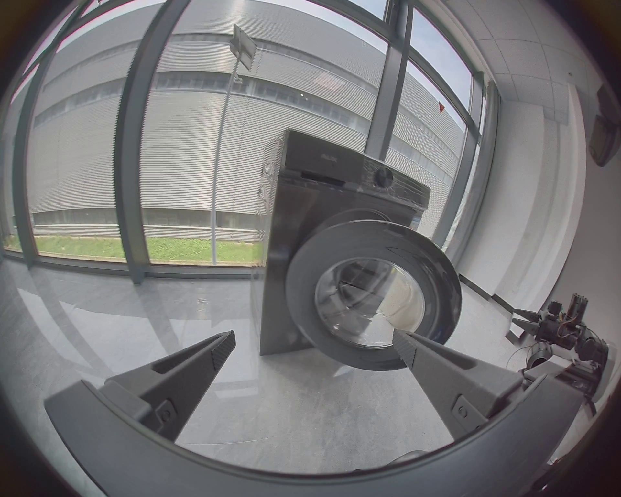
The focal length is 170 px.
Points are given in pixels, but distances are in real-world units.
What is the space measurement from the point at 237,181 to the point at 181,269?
68.0 centimetres

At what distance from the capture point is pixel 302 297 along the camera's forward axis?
48.0cm

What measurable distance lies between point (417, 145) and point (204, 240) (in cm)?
179.9

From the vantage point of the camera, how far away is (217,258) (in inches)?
41.00

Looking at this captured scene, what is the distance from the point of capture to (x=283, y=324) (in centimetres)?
58.1

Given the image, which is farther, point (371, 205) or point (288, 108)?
point (288, 108)

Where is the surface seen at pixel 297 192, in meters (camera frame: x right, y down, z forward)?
(-0.027, -0.130, 0.378)

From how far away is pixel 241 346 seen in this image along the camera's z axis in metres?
0.671

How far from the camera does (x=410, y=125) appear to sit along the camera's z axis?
1024 millimetres

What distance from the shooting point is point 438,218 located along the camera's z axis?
1.752 meters

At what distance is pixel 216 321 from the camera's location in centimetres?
75.1

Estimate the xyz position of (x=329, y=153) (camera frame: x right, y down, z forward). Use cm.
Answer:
(4.7, -22.0, 35.9)

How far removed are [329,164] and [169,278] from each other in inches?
45.86

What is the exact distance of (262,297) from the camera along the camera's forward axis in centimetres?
49.6

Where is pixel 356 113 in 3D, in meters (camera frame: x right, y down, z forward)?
(0.319, -0.905, 0.920)

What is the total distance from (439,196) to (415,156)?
715 millimetres

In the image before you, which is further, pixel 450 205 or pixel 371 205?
pixel 450 205

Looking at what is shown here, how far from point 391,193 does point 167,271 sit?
127.7cm

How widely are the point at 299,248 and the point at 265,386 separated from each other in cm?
56.8

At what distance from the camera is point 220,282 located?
3.339 ft

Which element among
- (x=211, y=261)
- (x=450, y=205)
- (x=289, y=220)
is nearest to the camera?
(x=289, y=220)

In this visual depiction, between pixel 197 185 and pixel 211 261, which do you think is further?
pixel 211 261

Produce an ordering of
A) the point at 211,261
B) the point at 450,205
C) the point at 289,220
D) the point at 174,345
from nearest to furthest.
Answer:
the point at 289,220 < the point at 174,345 < the point at 211,261 < the point at 450,205
